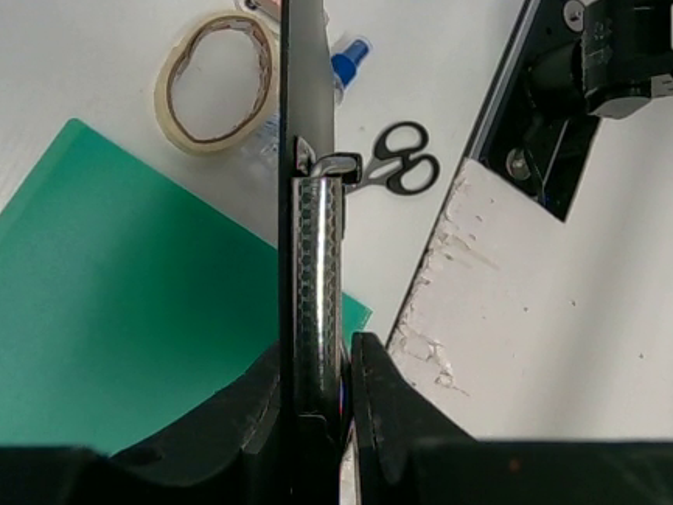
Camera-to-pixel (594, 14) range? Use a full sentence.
The distance from the camera to pixel (594, 14) is 451 millimeters.
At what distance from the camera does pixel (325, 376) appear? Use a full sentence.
The estimated depth of pixel (325, 376) from the camera is 91 millimeters.
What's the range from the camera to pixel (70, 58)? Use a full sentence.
Seen from the camera, pixel (70, 58) lies at a depth of 393 millimeters.
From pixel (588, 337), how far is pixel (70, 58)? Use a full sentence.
Pixel (588, 337) and pixel (70, 58) sit about 501 millimeters from each other.
